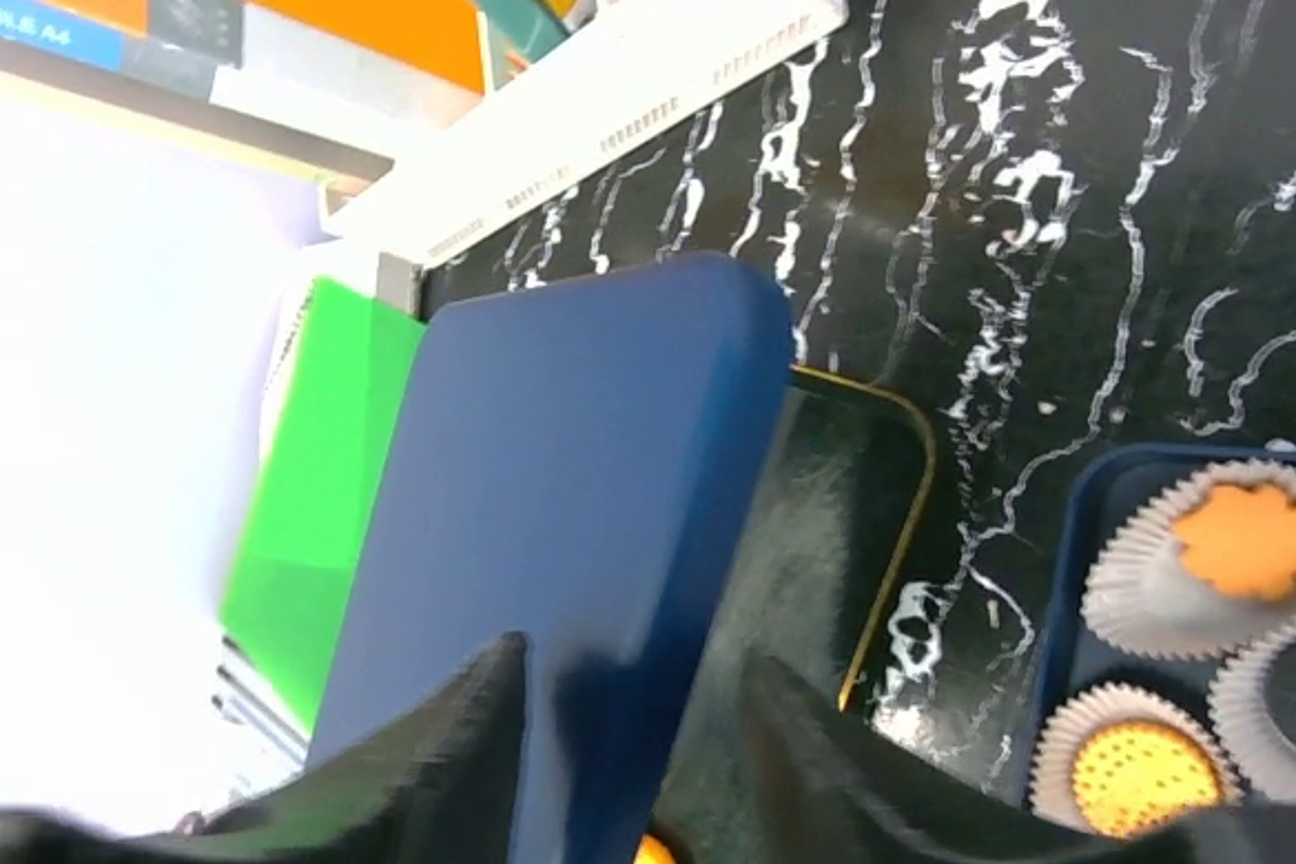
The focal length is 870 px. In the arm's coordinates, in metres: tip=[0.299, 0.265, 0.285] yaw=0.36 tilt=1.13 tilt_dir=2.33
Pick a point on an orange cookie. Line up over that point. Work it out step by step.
Orange cookie: pixel (1250, 541)
Spot straight below the gripper: (625, 654)
Gap right in the image ≈ 0.072 m
Gap up in the image ≈ 0.034 m
Image right, in the arm's axes = (cos(yaw), sin(yaw)) = (cos(0.36), sin(0.36)) = (0.936, 0.352)
Image up, in the arm's axes = (-sin(yaw), cos(yaw)) = (-0.352, 0.936)
Move = gap right × image right + gap up × image up = 0.072 × (0.936, 0.352) + 0.034 × (-0.352, 0.936) = (0.055, 0.057) m
Target = tip + move = (0.299, 0.265) + (0.055, 0.057) = (0.354, 0.322) m
Distance to move = √(0.055² + 0.057²) = 0.079 m
Lined up before moving (within 0.02 m)? 0.079 ≥ 0.02, so no
